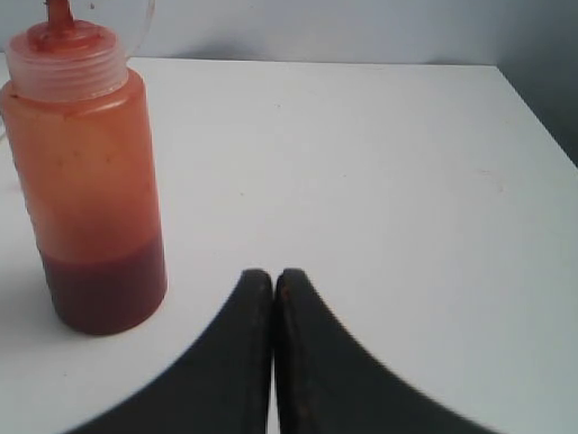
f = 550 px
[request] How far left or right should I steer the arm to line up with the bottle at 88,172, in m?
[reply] Left by 0.086 metres.
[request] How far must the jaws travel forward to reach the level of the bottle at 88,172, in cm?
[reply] Approximately 15.6 centimetres.
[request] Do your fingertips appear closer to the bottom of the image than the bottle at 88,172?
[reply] Yes.
